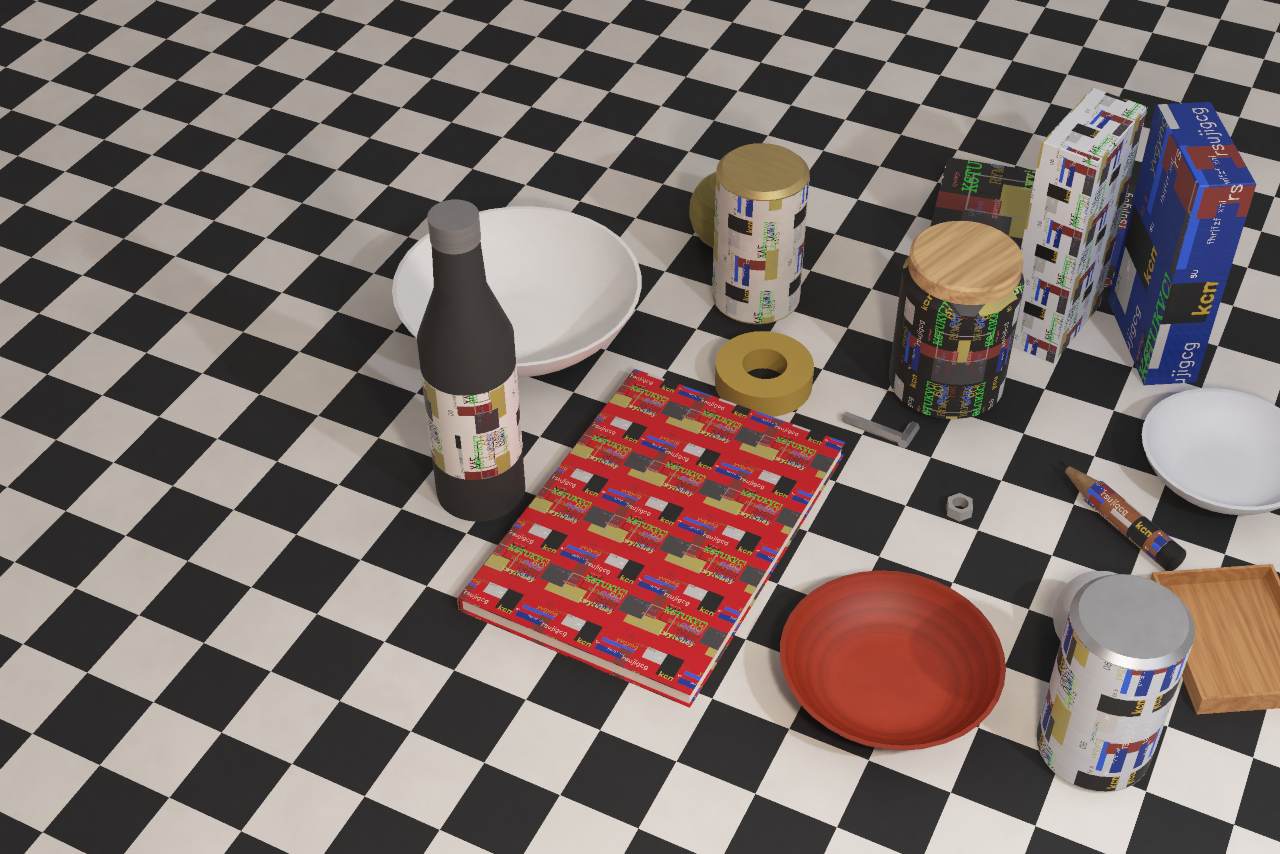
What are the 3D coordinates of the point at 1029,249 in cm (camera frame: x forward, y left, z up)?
(119.2, -27.1, 12.4)

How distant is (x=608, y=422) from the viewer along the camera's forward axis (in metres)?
1.18

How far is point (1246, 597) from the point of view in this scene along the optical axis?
108.1 cm

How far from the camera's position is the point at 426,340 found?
104.2cm

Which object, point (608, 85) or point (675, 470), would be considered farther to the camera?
point (608, 85)

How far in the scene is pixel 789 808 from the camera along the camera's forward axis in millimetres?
976

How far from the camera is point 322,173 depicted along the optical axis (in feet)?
4.63

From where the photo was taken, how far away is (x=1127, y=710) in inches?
36.35

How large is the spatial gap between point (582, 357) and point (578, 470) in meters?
0.09

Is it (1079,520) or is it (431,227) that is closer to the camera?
(431,227)

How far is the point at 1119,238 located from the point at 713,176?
0.32 m

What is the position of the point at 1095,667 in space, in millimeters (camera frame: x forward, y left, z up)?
(911, -242, -128)

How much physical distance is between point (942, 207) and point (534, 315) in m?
0.34

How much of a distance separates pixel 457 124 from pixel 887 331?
1.418 feet

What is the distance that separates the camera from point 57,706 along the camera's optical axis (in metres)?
1.03

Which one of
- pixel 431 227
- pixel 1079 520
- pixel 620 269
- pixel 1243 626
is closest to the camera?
pixel 431 227

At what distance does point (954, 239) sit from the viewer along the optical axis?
1153 millimetres
